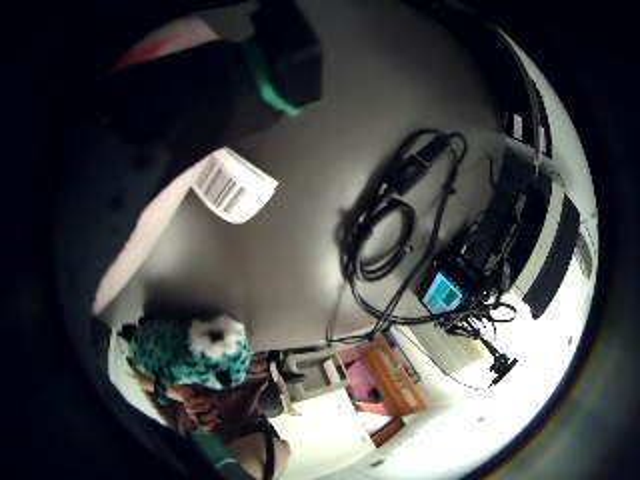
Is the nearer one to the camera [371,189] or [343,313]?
[371,189]

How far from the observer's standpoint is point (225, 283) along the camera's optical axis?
0.358ft

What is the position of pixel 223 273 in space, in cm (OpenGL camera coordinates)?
(-8.2, -3.4, -10.4)

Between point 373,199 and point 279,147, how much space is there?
0.079 meters

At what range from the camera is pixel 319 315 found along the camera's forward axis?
0.590ft

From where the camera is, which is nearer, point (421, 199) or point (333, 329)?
point (421, 199)

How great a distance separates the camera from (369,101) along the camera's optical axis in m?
0.079

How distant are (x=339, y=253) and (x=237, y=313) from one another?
124 mm

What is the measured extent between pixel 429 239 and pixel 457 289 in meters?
0.116

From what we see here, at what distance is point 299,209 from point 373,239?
85 millimetres

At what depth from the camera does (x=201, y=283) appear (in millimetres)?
101

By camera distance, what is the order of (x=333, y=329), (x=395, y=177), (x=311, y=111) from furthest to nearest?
(x=333, y=329) → (x=395, y=177) → (x=311, y=111)

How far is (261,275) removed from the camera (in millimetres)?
118

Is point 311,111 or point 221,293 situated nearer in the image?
point 311,111

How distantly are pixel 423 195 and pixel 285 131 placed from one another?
0.147 meters

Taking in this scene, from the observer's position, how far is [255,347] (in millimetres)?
180

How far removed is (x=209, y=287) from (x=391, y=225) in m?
0.182

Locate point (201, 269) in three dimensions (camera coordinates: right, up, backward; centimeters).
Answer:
(-9.8, -3.0, -9.6)

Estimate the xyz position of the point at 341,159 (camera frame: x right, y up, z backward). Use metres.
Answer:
(0.011, 0.048, -0.094)

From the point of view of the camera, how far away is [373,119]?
8.6 cm

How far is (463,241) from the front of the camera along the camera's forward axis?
23.4 cm

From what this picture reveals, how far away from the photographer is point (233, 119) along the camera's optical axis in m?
0.062

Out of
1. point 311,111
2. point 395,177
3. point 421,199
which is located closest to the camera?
point 311,111
